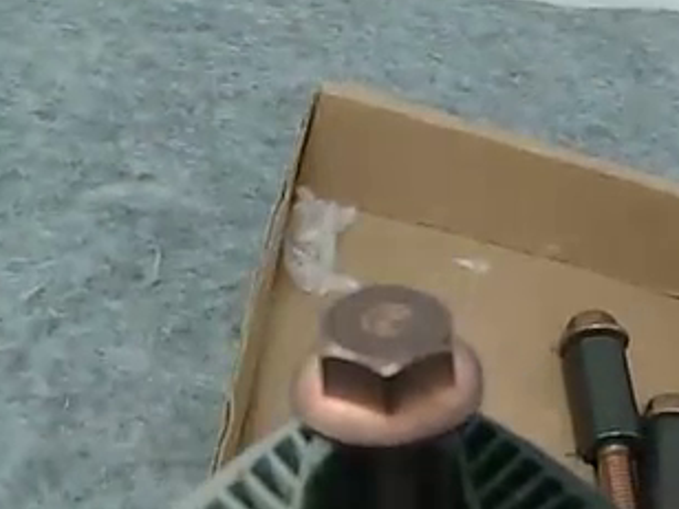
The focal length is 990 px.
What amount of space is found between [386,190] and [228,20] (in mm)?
126

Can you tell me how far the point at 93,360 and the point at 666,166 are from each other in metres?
0.24

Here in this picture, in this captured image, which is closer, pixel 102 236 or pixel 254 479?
pixel 254 479

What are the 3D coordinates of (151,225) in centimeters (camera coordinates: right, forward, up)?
(-5.5, 30.5, 0.8)

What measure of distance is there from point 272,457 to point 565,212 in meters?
0.22

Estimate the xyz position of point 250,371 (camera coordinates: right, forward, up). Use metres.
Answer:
(-0.022, 0.246, -0.029)

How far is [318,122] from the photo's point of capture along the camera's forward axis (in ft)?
0.99

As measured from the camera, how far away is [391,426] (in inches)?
4.13

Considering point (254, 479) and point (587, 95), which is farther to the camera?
point (587, 95)

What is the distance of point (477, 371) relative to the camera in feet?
0.36

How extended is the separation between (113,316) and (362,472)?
0.18m

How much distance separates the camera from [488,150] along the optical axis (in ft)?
0.99

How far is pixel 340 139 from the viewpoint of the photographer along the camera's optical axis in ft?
1.00

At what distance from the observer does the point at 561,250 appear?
0.32 meters

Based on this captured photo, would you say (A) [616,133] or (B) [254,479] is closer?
(B) [254,479]

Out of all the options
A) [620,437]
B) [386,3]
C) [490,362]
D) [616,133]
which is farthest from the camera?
[386,3]

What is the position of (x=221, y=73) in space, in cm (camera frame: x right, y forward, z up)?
(-4.2, 37.5, 6.5)

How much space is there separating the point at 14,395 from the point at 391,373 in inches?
6.78

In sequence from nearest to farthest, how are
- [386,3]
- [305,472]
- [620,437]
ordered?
[305,472], [620,437], [386,3]

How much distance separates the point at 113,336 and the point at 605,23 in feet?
1.00

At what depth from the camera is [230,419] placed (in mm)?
211

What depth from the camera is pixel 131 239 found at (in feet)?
0.98

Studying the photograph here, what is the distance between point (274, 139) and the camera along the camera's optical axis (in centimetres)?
35.1
